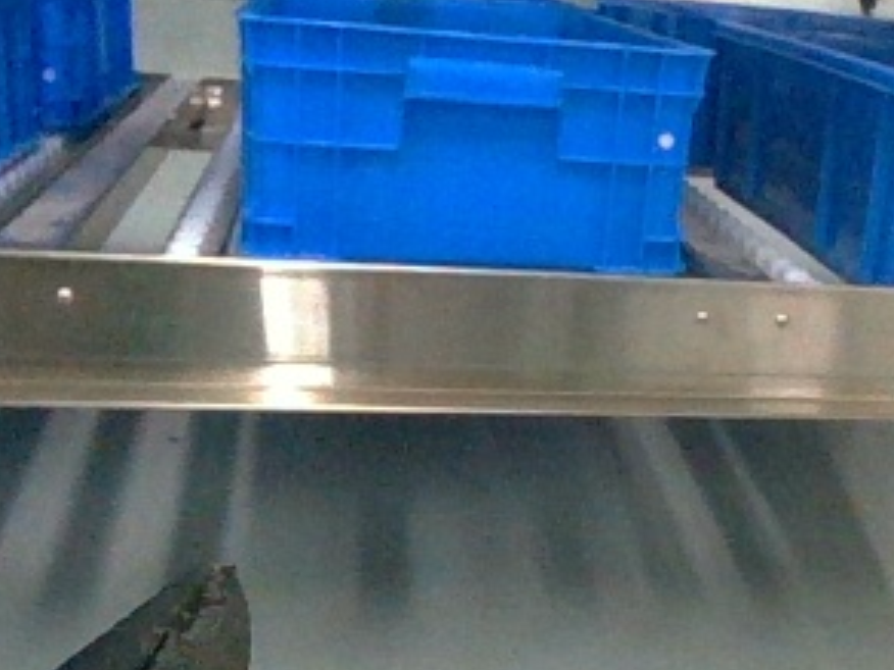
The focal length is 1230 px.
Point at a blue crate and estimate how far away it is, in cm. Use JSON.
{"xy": [436, 120], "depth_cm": 80.5}
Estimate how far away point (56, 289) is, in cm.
74.6
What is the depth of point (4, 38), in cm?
103.8
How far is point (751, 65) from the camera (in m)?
1.144
